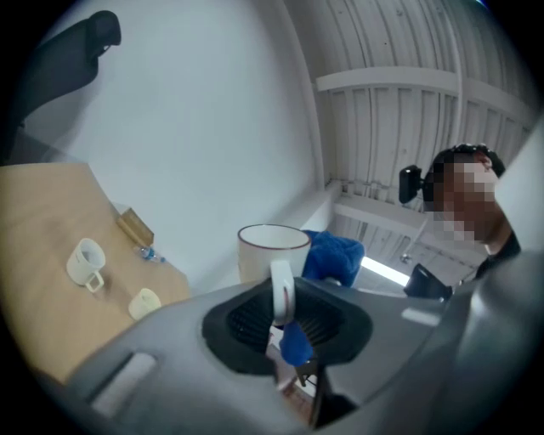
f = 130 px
By my estimate, the spot at pixel (336,208) is 6.0 feet from the camera.
Ranking the white dark-rimmed mug seen at (270,251) and the spot at pixel (344,169) by depth, the farther comes out as the spot at pixel (344,169).
The spot at pixel (382,159) appears at a camera distance of 4.1 feet.
